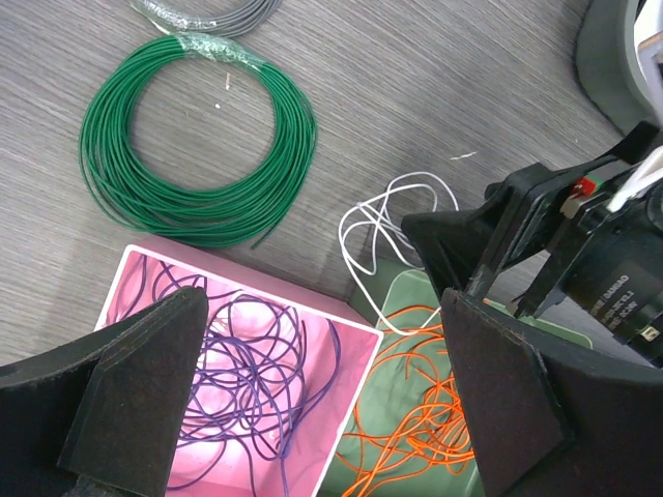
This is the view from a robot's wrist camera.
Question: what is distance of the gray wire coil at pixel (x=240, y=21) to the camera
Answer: ~25.9 cm.

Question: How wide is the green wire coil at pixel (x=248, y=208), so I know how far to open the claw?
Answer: ~13.7 cm.

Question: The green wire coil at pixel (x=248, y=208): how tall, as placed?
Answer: ~1.6 cm.

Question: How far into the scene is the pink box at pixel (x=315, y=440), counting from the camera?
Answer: ~26.4 cm.

